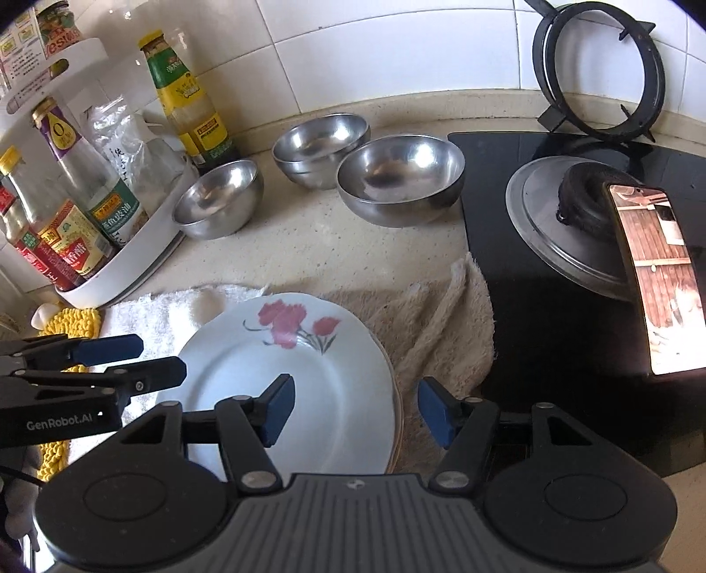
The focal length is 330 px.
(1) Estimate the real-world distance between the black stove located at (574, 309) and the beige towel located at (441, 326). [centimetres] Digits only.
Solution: 10.1
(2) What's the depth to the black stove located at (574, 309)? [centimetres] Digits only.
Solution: 19.8
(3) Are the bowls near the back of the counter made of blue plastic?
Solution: No, the bowls near the back of the counter are shiny silver metal.
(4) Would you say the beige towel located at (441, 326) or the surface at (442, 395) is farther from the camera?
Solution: beige towel located at (441, 326)
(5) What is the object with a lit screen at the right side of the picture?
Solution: A smartphone
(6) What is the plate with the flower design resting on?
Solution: The plate is resting on a towel spread over the counter.
